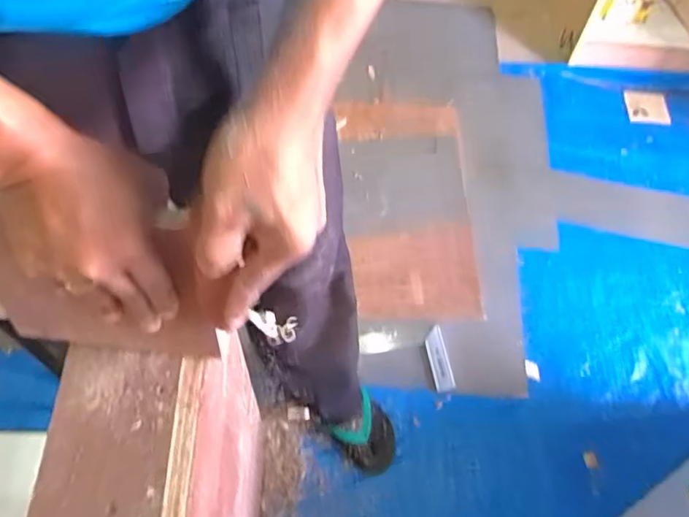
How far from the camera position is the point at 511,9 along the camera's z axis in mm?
1912

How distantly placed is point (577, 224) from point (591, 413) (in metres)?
0.466

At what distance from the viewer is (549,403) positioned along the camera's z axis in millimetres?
1102

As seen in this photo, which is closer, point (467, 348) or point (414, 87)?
point (467, 348)

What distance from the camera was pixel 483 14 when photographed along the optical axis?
1775 mm

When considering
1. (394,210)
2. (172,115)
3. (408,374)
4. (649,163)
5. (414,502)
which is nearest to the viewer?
(172,115)

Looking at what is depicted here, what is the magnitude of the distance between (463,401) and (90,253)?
878 millimetres

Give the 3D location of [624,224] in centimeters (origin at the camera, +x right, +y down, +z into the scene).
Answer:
(66.4, -8.0, 135.5)

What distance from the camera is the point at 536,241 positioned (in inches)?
53.30

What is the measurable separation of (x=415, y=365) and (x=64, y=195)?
2.907ft

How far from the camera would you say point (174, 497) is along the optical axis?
0.431 meters

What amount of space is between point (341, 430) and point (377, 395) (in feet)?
0.355

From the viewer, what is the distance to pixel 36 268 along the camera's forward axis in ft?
1.191

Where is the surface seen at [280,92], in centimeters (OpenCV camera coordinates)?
(-3.5, -9.1, 31.4)

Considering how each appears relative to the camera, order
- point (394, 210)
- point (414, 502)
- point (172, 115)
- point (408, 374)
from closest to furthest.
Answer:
point (172, 115)
point (414, 502)
point (408, 374)
point (394, 210)

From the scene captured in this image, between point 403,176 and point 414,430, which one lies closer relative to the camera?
point 414,430

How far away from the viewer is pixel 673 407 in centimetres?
109.9

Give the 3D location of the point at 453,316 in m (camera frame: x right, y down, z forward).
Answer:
(0.225, 0.120, 1.178)

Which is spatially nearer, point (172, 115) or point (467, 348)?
point (172, 115)

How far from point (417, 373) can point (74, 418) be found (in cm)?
76.4

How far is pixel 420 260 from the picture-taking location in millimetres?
1234

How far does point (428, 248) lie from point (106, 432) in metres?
0.883

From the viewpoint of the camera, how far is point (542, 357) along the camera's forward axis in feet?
3.821
